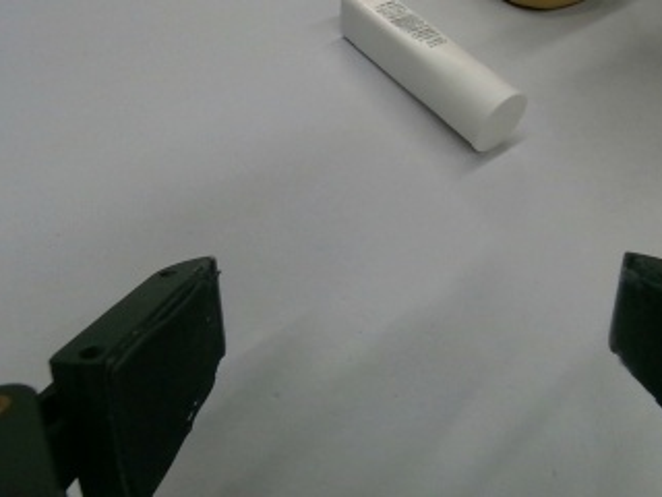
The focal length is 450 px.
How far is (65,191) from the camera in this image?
0.148 meters

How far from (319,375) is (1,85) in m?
0.161

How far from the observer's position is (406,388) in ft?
0.379

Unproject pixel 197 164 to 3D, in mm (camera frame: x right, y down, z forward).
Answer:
(-45, -28, 156)

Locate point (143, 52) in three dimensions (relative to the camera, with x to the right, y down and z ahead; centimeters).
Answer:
(-7.6, -8.0, 18.8)

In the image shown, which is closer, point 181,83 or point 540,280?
point 540,280

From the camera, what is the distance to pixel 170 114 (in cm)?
16.9

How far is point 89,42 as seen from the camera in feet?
0.624

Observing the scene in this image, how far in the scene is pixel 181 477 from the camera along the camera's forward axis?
0.342ft

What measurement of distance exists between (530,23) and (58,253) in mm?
223

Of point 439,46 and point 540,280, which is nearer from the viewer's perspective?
point 540,280

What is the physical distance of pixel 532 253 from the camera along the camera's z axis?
139 millimetres

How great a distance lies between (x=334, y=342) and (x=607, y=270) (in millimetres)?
90

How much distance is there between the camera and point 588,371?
0.387 feet

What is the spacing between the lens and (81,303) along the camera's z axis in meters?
0.128

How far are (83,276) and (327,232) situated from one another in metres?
0.071

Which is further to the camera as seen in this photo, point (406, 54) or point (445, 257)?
point (406, 54)

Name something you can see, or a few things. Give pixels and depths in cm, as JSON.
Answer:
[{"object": "white tube", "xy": [433, 67], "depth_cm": 15.9}]
